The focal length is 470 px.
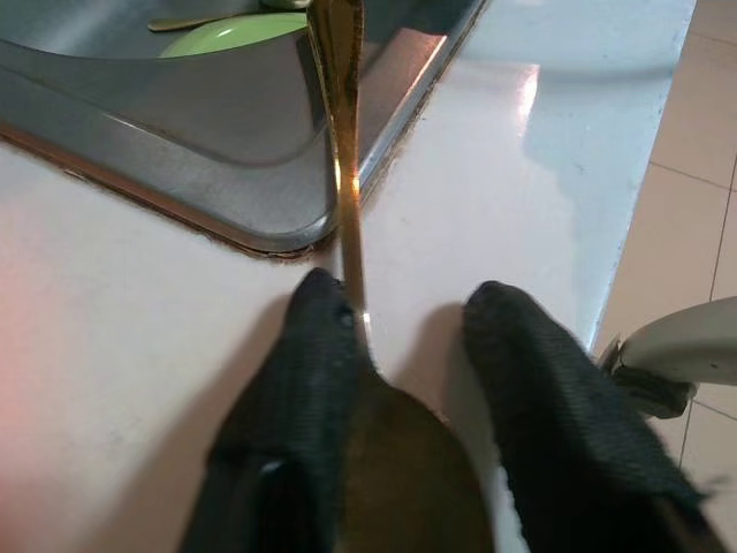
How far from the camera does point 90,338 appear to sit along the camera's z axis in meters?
0.110

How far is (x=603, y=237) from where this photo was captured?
126 mm

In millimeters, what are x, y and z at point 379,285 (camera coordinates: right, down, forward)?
(2, 2, 117)

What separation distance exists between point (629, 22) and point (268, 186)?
0.486ft

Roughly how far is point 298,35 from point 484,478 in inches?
5.90

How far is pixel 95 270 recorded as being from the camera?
11.8 centimetres

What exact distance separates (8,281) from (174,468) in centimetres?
6.6

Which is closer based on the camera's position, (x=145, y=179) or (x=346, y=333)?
(x=346, y=333)

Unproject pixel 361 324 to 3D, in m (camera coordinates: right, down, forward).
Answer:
(-0.003, 0.011, 0.110)

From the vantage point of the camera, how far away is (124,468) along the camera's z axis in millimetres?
98

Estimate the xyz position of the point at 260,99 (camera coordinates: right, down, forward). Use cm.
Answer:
(-3.4, -5.4, 14.3)

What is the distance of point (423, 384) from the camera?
0.344 ft

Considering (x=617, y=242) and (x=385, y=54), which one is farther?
(x=385, y=54)

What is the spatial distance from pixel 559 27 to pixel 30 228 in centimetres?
18.2

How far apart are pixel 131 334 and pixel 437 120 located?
0.104m

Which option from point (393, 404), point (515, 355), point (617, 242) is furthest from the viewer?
point (617, 242)

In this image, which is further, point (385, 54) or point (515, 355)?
point (385, 54)

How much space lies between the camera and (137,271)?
118 mm

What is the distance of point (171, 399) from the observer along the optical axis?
10.4 centimetres

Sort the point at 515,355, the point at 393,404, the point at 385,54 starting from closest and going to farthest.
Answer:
the point at 515,355 < the point at 393,404 < the point at 385,54

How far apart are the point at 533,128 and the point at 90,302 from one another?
135 mm

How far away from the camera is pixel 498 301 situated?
94 millimetres

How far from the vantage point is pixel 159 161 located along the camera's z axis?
129 mm
